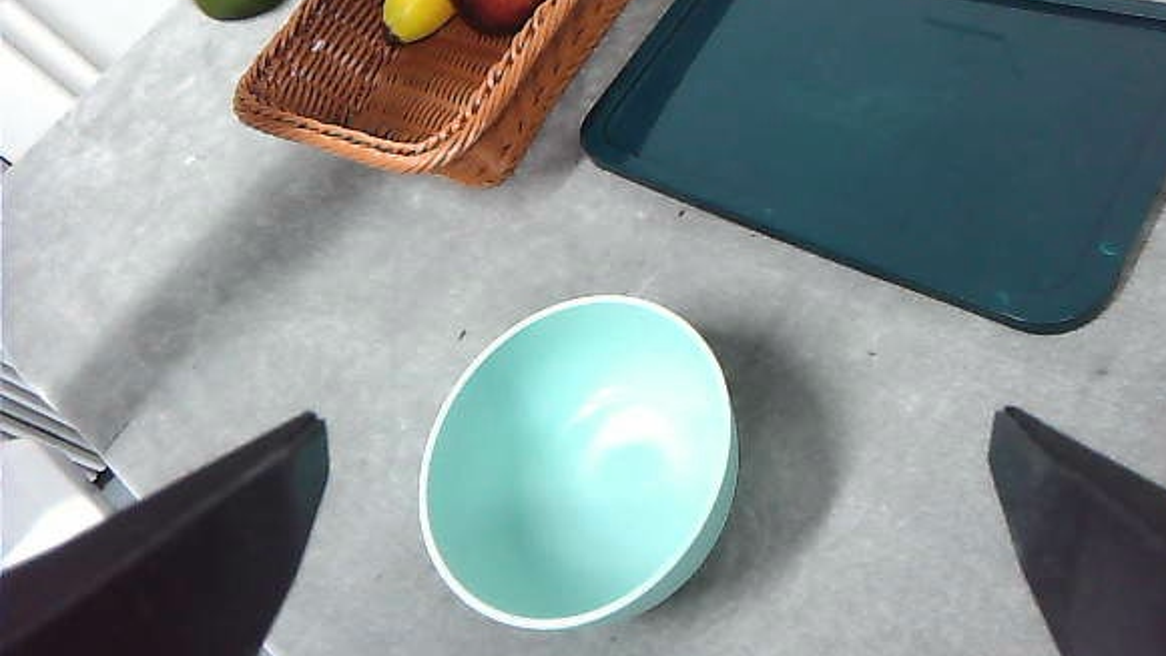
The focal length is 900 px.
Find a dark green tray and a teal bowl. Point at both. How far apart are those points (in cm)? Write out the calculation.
Dark green tray: at (970, 139), depth ≈ 39.0 cm
Teal bowl: at (576, 476), depth ≈ 36.8 cm
Difference in the image plane ≈ 21.7 cm
Depth difference = 39.0 - 36.8 = 2.2 cm
Distance = √(difference in the image plane² + depth difference²) = √(21.7² + 2.2²) = 21.8 cm
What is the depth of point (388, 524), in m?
0.398
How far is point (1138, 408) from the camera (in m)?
0.309
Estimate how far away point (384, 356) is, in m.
0.453
